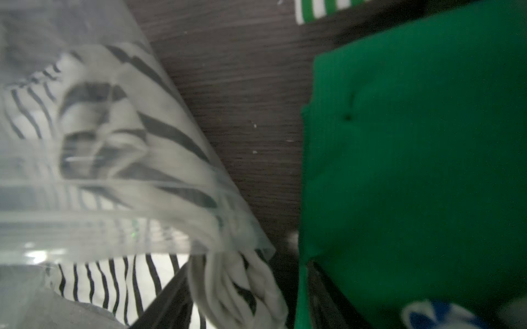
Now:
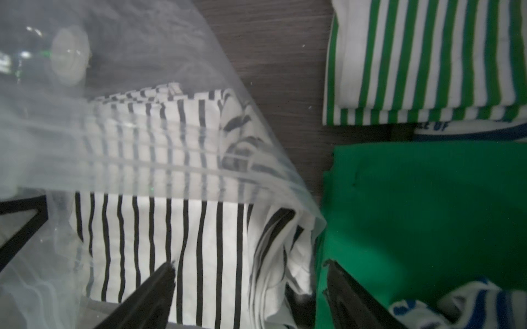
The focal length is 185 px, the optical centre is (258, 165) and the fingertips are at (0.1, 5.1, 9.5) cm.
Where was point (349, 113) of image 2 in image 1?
out of view
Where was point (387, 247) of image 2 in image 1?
[403, 218]
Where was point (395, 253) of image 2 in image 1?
[417, 228]
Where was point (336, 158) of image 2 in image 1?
[315, 79]
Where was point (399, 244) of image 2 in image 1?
[426, 212]
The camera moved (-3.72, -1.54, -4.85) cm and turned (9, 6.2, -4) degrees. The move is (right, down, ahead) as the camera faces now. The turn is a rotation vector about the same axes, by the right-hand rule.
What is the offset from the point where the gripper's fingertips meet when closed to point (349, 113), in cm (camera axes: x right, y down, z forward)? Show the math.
In image 1: out of view, so can't triangulate
Depth by eye ≈ 12.6 cm
Right of the camera ≈ 6.2 cm
Down from the camera ≈ -3.3 cm
From the fingertips = (right, down, depth) - fingertips = (6.2, -3.3, 12.6) - (0.1, 5.1, 9.5) = (6.1, -8.4, 3.1) cm
Between the fingers? no
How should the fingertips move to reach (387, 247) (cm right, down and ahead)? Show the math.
In image 1: (403, 218)
Lens distortion: small, but non-square pixels can throw off triangulation
Depth by eye ≈ 11.3 cm
Right of the camera ≈ 8.0 cm
Down from the camera ≈ 4.7 cm
From the fingertips = (right, down, depth) - fingertips = (8.0, 4.7, 11.3) - (0.1, 5.1, 9.5) = (7.9, -0.4, 1.8) cm
Between the fingers? no
